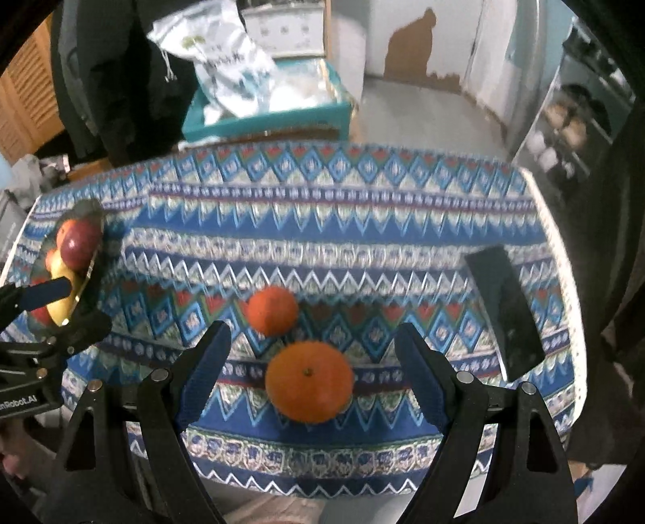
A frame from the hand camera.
The breadth of the smaller orange is about 46mm.
From the lens, the black phone is about 211mm away.
In the real scene, the black phone at [503, 312] and the smaller orange at [273, 310] are separated by 245mm, point to point.
Of the smaller orange and the patterned tablecloth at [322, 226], the more distant from the viewpoint is the patterned tablecloth.
